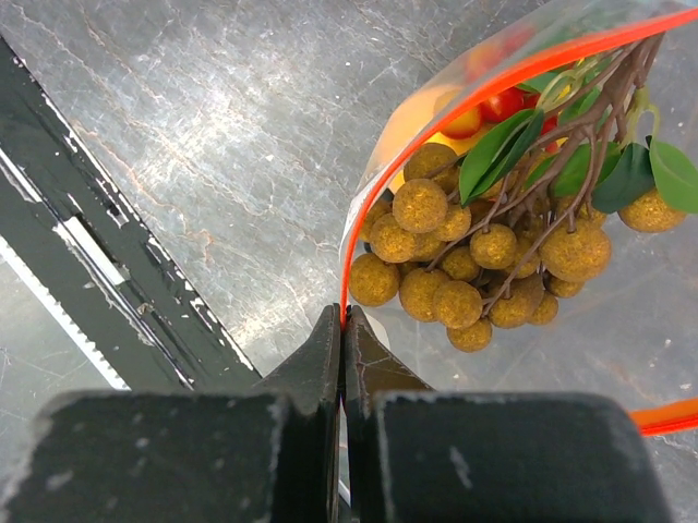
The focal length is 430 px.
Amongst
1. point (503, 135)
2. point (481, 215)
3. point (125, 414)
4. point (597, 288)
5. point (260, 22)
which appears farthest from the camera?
point (597, 288)

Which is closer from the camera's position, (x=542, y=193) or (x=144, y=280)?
(x=542, y=193)

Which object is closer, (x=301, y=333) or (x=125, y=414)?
(x=125, y=414)

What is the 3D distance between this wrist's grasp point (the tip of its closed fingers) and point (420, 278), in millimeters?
53

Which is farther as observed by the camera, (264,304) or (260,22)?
(264,304)

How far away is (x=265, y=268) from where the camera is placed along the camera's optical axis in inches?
14.70

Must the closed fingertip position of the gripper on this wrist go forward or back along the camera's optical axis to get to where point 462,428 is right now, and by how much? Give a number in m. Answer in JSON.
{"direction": "back", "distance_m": 0.117}

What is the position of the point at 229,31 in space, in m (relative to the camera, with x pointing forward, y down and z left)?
(0.331, -0.182, 0.093)

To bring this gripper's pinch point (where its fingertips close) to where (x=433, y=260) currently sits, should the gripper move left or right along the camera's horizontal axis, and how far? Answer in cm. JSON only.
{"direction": "right", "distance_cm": 4.0}

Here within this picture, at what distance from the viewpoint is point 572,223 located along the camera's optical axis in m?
0.17

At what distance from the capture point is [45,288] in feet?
1.26

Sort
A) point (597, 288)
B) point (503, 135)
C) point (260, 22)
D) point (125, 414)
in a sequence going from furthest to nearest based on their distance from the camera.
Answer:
point (597, 288)
point (260, 22)
point (503, 135)
point (125, 414)

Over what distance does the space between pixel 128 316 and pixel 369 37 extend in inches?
12.46

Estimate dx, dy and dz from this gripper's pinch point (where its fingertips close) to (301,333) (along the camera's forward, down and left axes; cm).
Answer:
(23.6, 4.8, 4.1)

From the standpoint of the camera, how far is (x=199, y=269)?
37.7 centimetres

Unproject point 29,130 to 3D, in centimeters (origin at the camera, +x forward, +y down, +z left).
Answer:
(35.4, -11.2, 26.8)

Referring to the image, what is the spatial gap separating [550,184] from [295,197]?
0.23m

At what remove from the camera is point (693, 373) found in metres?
0.38

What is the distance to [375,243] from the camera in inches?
7.07

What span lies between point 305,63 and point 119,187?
19.0 centimetres

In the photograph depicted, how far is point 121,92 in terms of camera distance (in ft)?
1.13

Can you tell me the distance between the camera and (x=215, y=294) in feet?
1.25

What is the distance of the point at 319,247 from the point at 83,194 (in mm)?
210

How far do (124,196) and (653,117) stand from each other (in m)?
0.43

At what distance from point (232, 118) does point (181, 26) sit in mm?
79

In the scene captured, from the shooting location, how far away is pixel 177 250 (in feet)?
1.23

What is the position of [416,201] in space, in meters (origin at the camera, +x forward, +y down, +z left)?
(0.161, -0.023, -0.025)
